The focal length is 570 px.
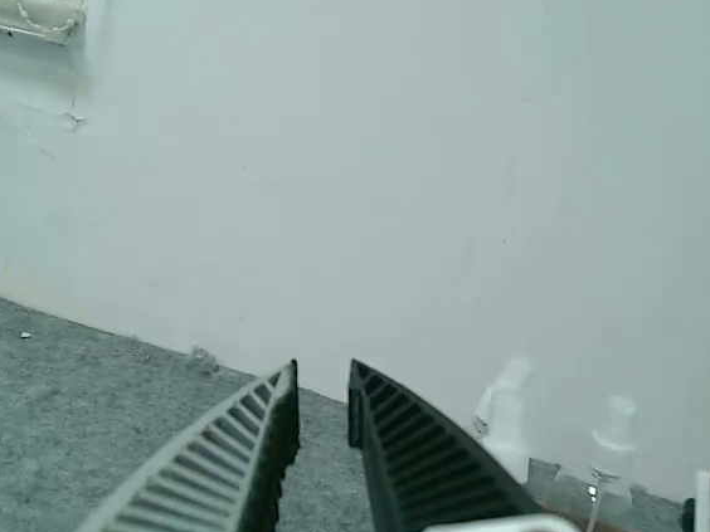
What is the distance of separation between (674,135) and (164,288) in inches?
20.13

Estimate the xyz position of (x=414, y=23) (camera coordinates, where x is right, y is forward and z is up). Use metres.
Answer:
(0.050, 0.483, 0.204)

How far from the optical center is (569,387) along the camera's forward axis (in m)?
0.547

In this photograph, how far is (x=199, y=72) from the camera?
0.541m

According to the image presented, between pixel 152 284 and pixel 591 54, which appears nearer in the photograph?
pixel 591 54

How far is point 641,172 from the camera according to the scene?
473mm

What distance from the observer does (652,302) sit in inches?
19.86

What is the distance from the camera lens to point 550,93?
1.548 feet

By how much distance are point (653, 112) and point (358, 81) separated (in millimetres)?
245

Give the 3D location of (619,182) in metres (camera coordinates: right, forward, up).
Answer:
(0.223, 0.480, 0.070)

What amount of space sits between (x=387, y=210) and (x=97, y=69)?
314 millimetres

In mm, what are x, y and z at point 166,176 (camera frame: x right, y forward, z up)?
(-191, 581, 90)

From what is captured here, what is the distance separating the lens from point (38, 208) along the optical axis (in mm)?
631

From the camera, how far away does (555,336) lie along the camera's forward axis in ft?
1.752

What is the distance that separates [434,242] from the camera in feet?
1.774

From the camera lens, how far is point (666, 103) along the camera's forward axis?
0.453 m

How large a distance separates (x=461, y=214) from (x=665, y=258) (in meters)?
0.179

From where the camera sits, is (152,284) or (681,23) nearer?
(681,23)

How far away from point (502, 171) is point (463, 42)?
11.3 centimetres

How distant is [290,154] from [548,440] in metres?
0.385
